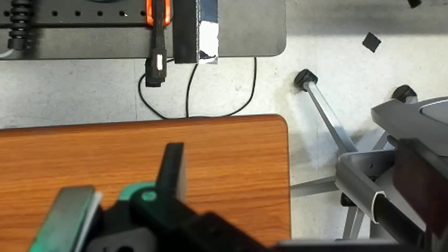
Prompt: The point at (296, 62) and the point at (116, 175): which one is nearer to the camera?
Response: The point at (116, 175).

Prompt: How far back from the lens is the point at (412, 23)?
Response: 4.5 feet.

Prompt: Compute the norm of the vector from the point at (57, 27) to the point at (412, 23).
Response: 4.2 feet.

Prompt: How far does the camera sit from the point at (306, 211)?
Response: 4.1 feet.

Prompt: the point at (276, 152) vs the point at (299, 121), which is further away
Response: The point at (299, 121).

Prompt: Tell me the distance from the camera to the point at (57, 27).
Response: 1.4 feet.

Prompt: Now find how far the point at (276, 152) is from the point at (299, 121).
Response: 2.7 feet.

